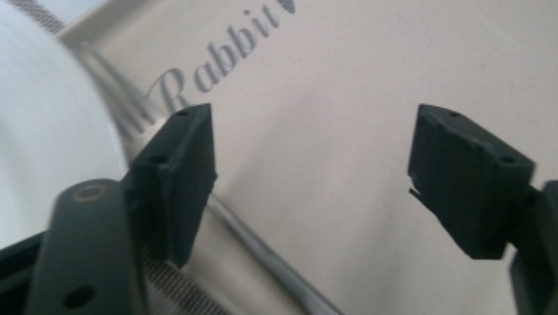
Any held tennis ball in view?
nope

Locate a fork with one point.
(274, 274)

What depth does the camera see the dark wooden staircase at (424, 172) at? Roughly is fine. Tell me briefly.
This image doesn't seem to have a dark wooden staircase in it.

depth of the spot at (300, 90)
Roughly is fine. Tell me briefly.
0.16 metres.

